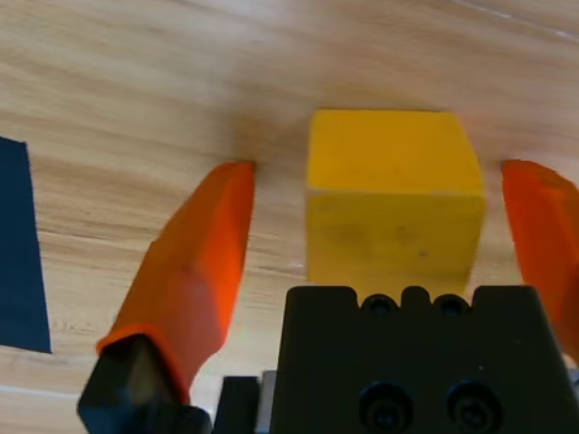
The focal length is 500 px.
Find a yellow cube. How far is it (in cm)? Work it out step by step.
Pixel: (397, 190)
Endpoints: (307, 204), (484, 204)
Apparent span = 484 - 307 = 177 px
Real span ≈ 4.0 cm
Depth = focal length * real span / apparent span = 500 * 4.0 / 177 = 11.3 cm
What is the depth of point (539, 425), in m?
0.063
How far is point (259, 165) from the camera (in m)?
0.149
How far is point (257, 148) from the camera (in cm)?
14.6
